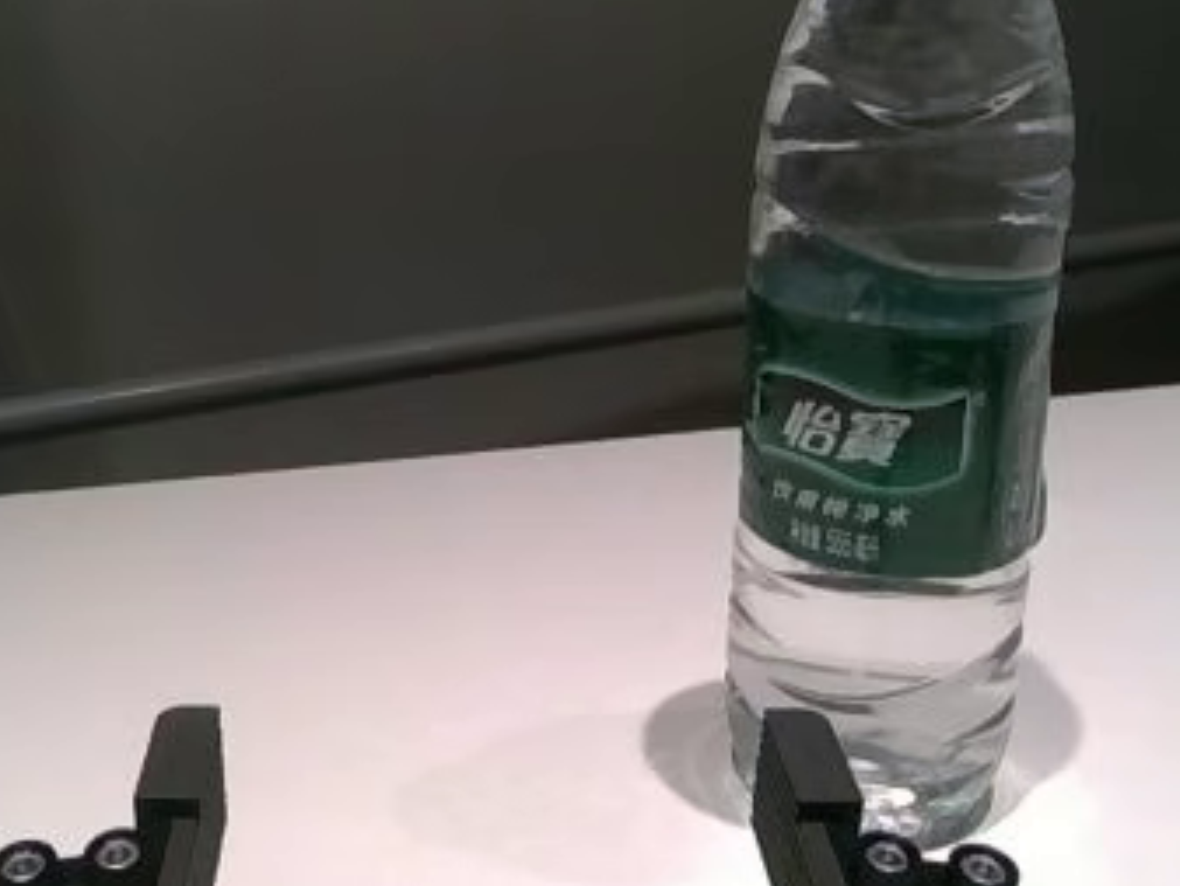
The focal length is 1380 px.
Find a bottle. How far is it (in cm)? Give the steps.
Position in the image: (908, 218)
Edges: (749, 276), (1056, 303)
Span in pixels = √((1056 - 749)² + (303 - 276)²) = 308 px
True span ≈ 5.6 cm
Depth = focal length × true span / span in pixels = 1380 × 5.6 / 308 = 25.1 cm
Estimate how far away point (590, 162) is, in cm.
93.7
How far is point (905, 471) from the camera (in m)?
0.25
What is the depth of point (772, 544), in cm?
27.9
